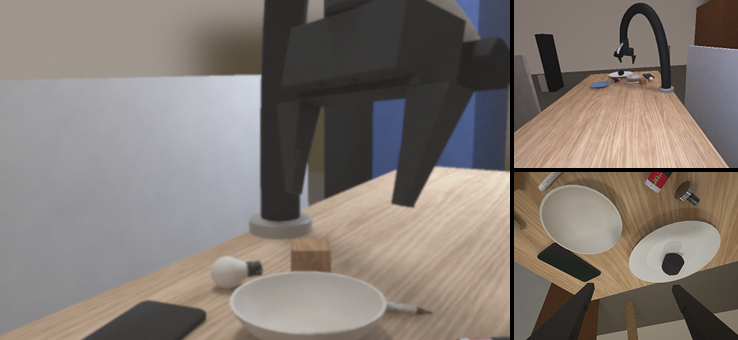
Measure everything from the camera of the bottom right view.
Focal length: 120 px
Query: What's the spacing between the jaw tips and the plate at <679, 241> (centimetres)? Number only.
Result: 18.8
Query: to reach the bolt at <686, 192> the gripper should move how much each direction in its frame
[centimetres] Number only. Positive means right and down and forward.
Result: [7.9, -10.6, 8.7]
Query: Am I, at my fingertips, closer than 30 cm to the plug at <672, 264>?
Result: Yep.
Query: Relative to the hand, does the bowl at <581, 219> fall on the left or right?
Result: left
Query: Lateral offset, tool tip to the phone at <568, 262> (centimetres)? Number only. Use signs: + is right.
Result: -15.6
